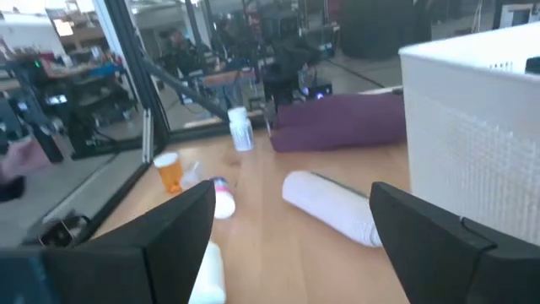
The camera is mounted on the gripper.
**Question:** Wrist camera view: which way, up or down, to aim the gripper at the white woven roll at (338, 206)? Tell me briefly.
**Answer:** Go down to aim at the white woven roll at (338, 206).

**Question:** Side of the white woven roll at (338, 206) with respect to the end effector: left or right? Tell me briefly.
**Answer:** Pretty sure it's right.

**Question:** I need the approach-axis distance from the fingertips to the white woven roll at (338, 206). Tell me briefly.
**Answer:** Estimated 18.9 centimeters.

